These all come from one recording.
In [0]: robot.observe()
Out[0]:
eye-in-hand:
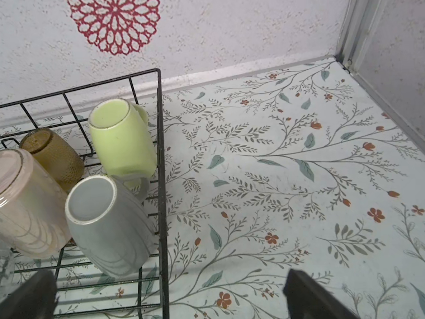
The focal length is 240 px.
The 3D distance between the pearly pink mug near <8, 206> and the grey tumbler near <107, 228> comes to 0.107 m.
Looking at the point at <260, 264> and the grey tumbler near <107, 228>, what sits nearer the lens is the grey tumbler near <107, 228>.
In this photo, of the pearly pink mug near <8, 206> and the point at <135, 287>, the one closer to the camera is the pearly pink mug near <8, 206>.
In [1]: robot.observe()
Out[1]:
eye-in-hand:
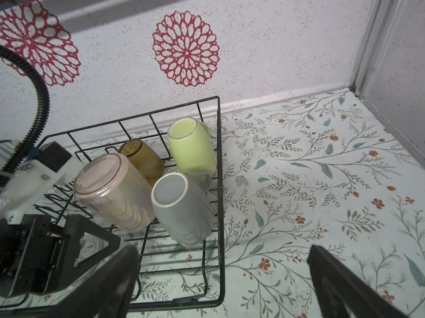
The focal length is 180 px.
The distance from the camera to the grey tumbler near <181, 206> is 0.233 m.
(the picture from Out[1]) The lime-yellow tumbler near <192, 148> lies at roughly 0.313 m from the camera.
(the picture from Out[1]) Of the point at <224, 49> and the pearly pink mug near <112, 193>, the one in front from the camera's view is the pearly pink mug near <112, 193>.
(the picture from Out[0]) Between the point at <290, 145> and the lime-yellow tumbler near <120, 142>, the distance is 0.263 m.
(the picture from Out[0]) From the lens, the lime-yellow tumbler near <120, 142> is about 0.286 m away.
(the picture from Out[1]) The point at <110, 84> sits 0.532 m from the camera.
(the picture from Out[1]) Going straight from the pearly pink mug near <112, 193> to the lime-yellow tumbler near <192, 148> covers 0.132 m.
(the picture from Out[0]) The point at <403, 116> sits 0.489 m from the camera.
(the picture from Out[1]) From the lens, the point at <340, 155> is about 0.345 m away.
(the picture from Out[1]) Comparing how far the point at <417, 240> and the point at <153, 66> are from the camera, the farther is the point at <153, 66>.
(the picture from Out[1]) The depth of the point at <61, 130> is 0.647 m.
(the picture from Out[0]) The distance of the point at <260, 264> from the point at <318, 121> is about 0.248 m.
